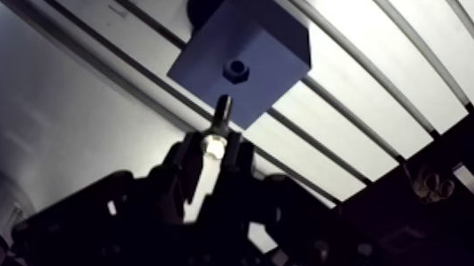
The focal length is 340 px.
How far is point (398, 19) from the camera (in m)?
0.280
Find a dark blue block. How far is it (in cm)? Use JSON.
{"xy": [248, 34], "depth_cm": 21.8}
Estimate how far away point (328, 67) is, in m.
0.306
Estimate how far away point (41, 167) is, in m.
0.403
